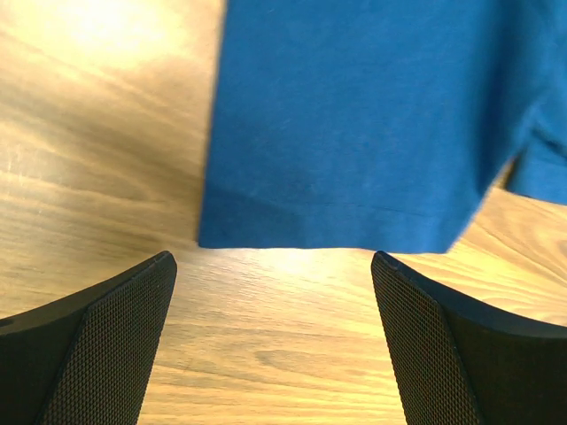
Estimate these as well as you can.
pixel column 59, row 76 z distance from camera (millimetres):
122
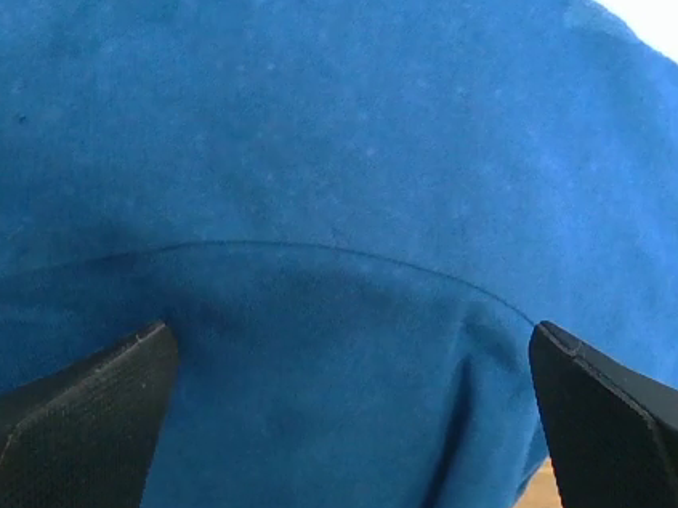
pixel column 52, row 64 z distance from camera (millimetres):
131
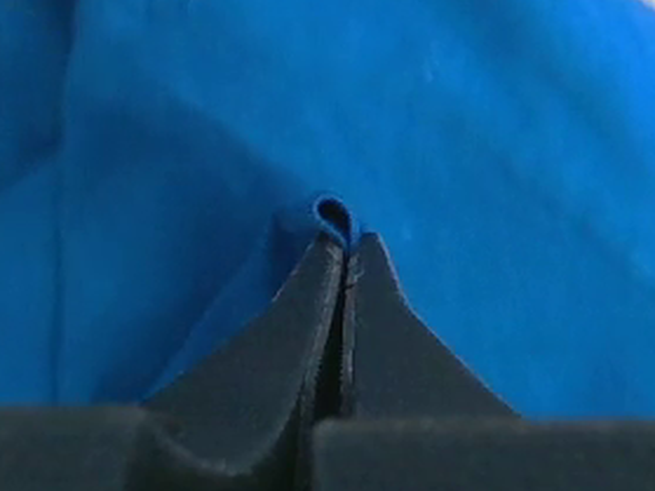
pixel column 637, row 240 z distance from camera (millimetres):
206
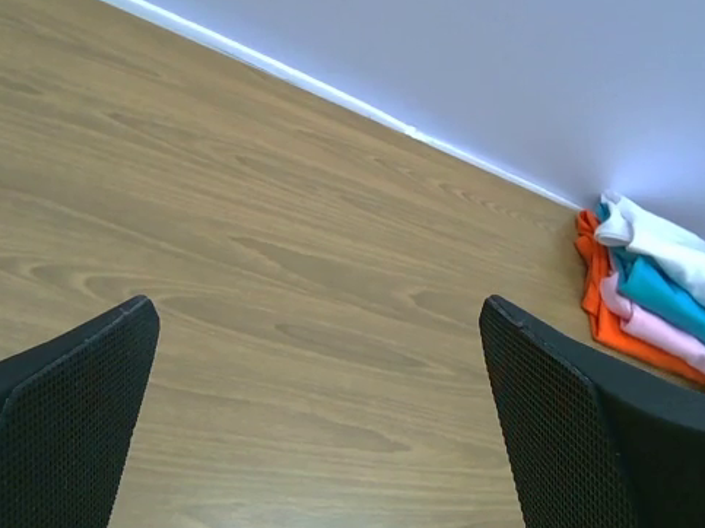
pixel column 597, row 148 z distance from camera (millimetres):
764
